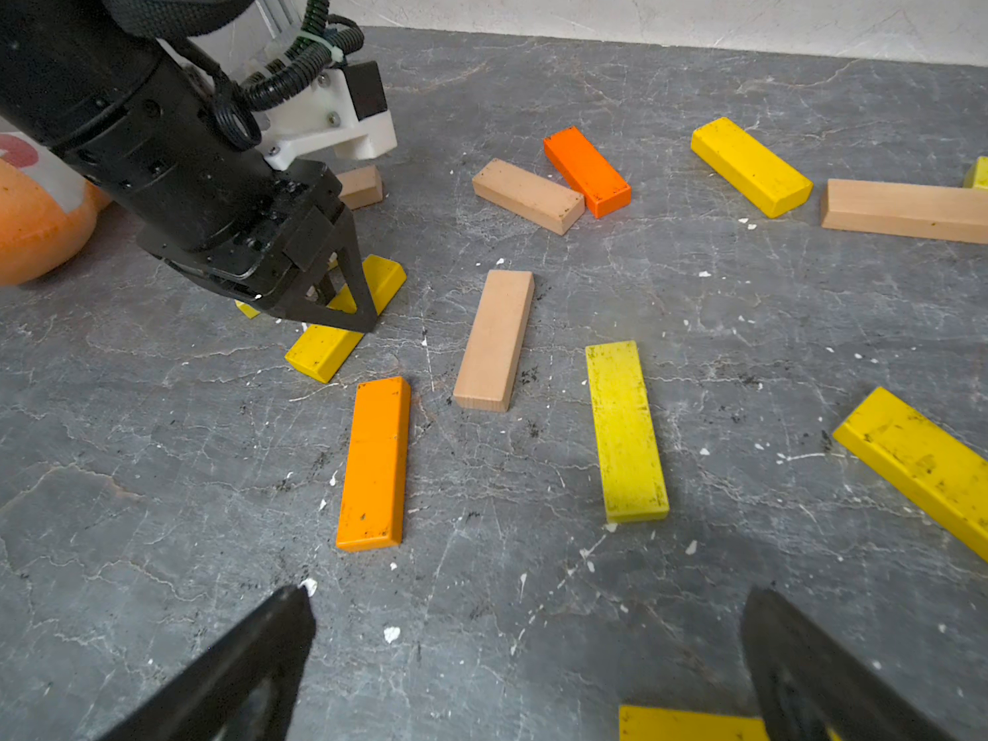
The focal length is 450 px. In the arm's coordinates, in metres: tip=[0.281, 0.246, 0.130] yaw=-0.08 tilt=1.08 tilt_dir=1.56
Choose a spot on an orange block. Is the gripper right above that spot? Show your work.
Orange block: at (373, 500)
Spot straight below the gripper: (575, 650)
Gap right in the image ≈ -0.099 m
Gap up in the image ≈ 0.060 m
Image right, in the arm's axes = (cos(yaw), sin(yaw)) = (cos(-0.08), sin(-0.08)) = (0.997, -0.080)
Image up, in the arm's axes = (-sin(yaw), cos(yaw)) = (0.080, 0.997)
Move = gap right × image right + gap up × image up = -0.099 × (0.997, -0.080) + 0.060 × (0.080, 0.997) = (-0.094, 0.068) m
Target = tip + move = (0.281, 0.246) + (-0.094, 0.068) = (0.187, 0.314) m
Length of the move = √((-0.094)² + 0.068²) = 0.116 m
Lined up (within 0.02 m)? 0.116 ≥ 0.02, so no
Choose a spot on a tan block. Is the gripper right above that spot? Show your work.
Tan block: at (912, 211)
Spot straight below the gripper: (575, 650)
Gap right in the image ≈ 0.217 m
Gap up in the image ≈ 0.210 m
Image right, in the arm's axes = (cos(yaw), sin(yaw)) = (cos(-0.08), sin(-0.08)) = (0.997, -0.080)
Image up, in the arm's axes = (-sin(yaw), cos(yaw)) = (0.080, 0.997)
Move = gap right × image right + gap up × image up = 0.217 × (0.997, -0.080) + 0.210 × (0.080, 0.997) = (0.233, 0.192) m
Target = tip + move = (0.281, 0.246) + (0.233, 0.192) = (0.514, 0.438) m
Length of the move = √(0.233² + 0.192²) = 0.302 m
Lined up (within 0.02 m)? 0.302 ≥ 0.02, so no
